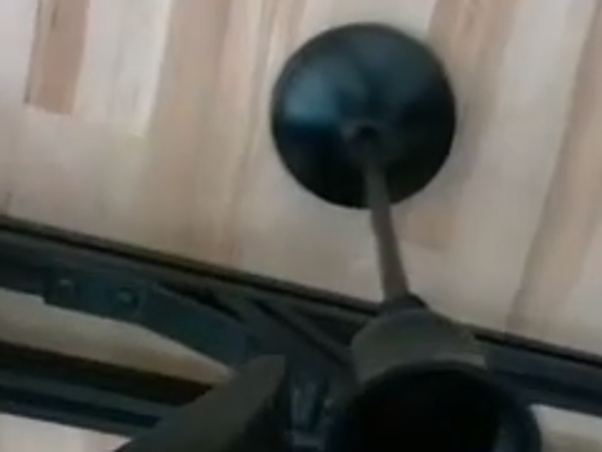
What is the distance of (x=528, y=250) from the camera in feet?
1.080

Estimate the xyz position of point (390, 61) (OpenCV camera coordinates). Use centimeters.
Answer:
(3.3, -5.9, 29.2)

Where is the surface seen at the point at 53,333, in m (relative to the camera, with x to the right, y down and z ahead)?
(-0.098, 0.044, 0.340)

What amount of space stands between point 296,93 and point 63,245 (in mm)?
105

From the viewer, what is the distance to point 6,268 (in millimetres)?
314

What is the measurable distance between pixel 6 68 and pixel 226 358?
0.422 feet

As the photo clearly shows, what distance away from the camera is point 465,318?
0.341 meters

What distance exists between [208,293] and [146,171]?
52 millimetres

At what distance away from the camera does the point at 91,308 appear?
31.5 cm

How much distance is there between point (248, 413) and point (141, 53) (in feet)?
0.764

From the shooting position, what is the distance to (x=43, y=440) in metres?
0.358

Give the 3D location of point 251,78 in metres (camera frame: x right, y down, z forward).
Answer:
(-0.017, -0.054, 0.304)

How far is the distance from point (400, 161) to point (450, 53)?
0.145 ft

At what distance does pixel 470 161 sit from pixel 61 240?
16.0 cm

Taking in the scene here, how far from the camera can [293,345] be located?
0.957ft

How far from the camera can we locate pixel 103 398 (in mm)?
334

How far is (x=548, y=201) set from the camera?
12.63 inches

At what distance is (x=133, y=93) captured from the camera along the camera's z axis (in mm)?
306
